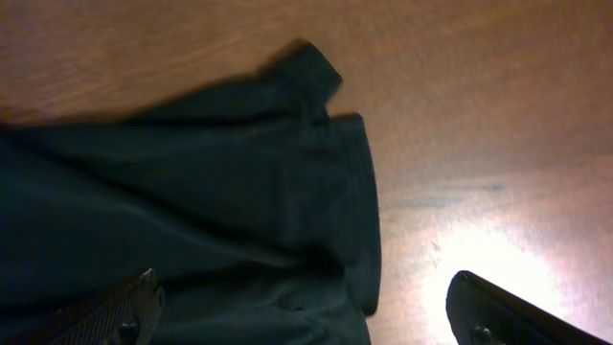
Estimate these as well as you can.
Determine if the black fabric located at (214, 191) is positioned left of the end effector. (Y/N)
Y
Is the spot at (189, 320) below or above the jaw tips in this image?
below
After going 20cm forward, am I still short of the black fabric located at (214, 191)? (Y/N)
N
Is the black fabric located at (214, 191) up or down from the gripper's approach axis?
down
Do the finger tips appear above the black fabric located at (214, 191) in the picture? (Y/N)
N
